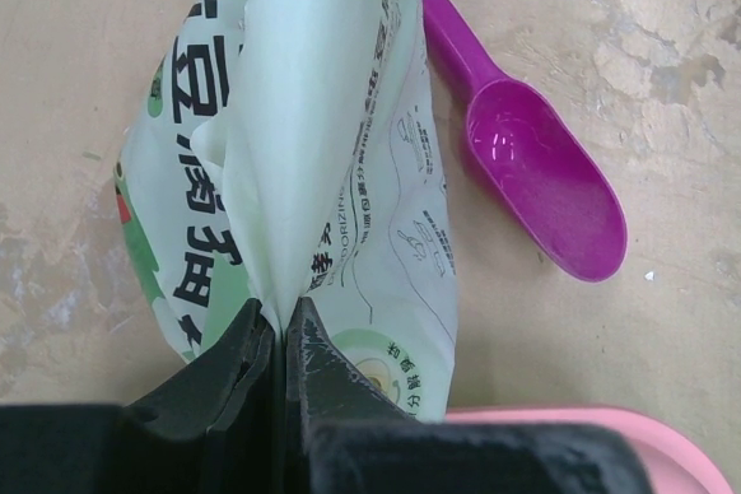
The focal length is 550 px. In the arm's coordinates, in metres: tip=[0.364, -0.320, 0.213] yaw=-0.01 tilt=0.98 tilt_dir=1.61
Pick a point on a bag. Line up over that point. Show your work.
Bag: pixel (283, 182)
Going straight down, the gripper lands at: (319, 305)
Gap right in the image ≈ 0.003 m
Gap up in the image ≈ 0.029 m
Image right, in the arm's axes = (cos(yaw), sin(yaw)) = (cos(-0.01), sin(-0.01)) = (1.000, -0.010)
Image up, in the arm's axes = (-sin(yaw), cos(yaw)) = (0.010, 1.000)
Move = gap right × image right + gap up × image up = 0.003 × (1.000, -0.010) + 0.029 × (0.010, 1.000) = (0.003, 0.029) m
New position = tip + move = (0.364, -0.320) + (0.003, 0.029) = (0.367, -0.291) m
Length of the move = √(0.003² + 0.029²) = 0.029 m
Lined up already (within 0.02 m)? 0.029 ≥ 0.02, so no
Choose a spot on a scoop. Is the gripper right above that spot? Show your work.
Scoop: pixel (527, 158)
Going straight down, the gripper lands at: (319, 305)
Gap right in the image ≈ 0.124 m
Gap up in the image ≈ 0.087 m
Image right, in the arm's axes = (cos(yaw), sin(yaw)) = (cos(-0.01), sin(-0.01)) = (1.000, -0.010)
Image up, in the arm's axes = (-sin(yaw), cos(yaw)) = (0.010, 1.000)
Move = gap right × image right + gap up × image up = 0.124 × (1.000, -0.010) + 0.087 × (0.010, 1.000) = (0.125, 0.086) m
New position = tip + move = (0.364, -0.320) + (0.125, 0.086) = (0.489, -0.234) m
Length of the move = √(0.125² + 0.086²) = 0.152 m
Lined up (within 0.02 m)? 0.152 ≥ 0.02, so no
